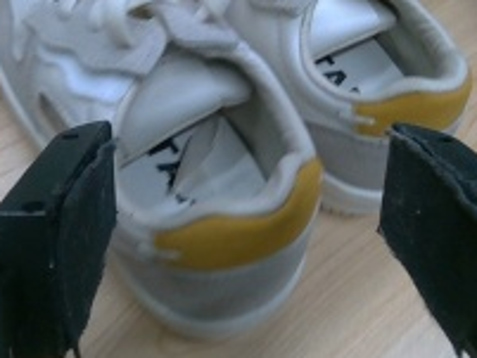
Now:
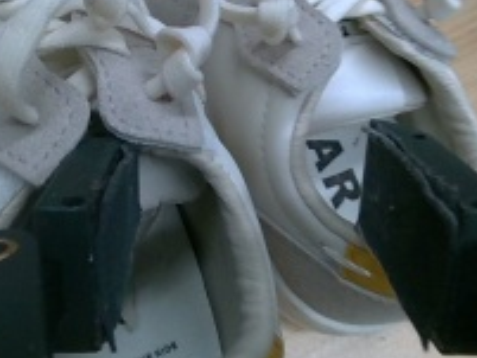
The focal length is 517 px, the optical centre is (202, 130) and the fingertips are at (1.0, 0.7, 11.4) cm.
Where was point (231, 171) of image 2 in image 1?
[261, 63]
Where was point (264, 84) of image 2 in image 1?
[274, 17]
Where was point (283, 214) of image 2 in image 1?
[305, 98]
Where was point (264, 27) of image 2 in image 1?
out of view
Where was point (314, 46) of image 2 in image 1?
out of view
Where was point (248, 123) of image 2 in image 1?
[268, 45]
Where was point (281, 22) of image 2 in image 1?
out of view
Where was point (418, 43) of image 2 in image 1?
out of view
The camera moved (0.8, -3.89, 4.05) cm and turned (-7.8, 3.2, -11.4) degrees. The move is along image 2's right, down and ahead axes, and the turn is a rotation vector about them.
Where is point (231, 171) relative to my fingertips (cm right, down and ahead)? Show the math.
Match in image 1: (261, 63)
Lens distortion: small
Without the rotation = (261, 63) rotated by (7.8, -3.2, 11.4) degrees = (253, 1)
Disparity in y = 1 − 171 = -170 px
Pixels from centre = 1 − 130 = -129 px
Depth = (focal length × move down − pixels from centre × move ahead) ÷ disparity = (517 × (-3.89) − (-129) × 4.05) ÷ (-170) = (-2011.13 − (-522.45)) ÷ (-170) = -1488.68 ÷ (-170) = 8.8 cm
Right of the camera = (x − centre x) × depth ÷ focal length = (231 − 202) × 8.8 ÷ 517 = 0.5 cm
Down from the camera = (y − centre y) × depth ÷ focal length = (171 − 130) × 8.8 ÷ 517 = 0.7 cm
Offset = (right, down, depth) − fingertips = (0.5, 0.7, 8.8) − (1.0, 0.7, 11.4) = (-0.5, 0.0, -2.6) cm
Between the fingers? yes
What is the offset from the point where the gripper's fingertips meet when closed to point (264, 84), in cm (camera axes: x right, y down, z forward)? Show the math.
Match in image 1: (274, 17)
Lens distortion: small
Without the rotation = (274, 17) rotated by (7.8, -3.2, 11.4) degrees = (276, -43)
Disparity in y = -43 − 84 = -127 px
Pixels from centre = -43 − 130 = -173 px
Depth = (focal length × move down − pixels from centre × move ahead) ÷ disparity = (517 × (-3.89) − (-173) × 4.05) ÷ (-127) = (-2011.13 − (-700.65)) ÷ (-127) = -1310.48 ÷ (-127) = 10.3 cm
Right of the camera = (x − centre x) × depth ÷ focal length = (264 − 202) × 10.3 ÷ 517 = 1.2 cm
Down from the camera = (y − centre y) × depth ÷ focal length = (84 − 130) × 10.3 ÷ 517 = -0.9 cm
Offset = (right, down, depth) − fingertips = (1.2, -0.9, 10.3) − (1.0, 0.7, 11.4) = (0.2, -1.6, -1.1) cm
Between the fingers? no
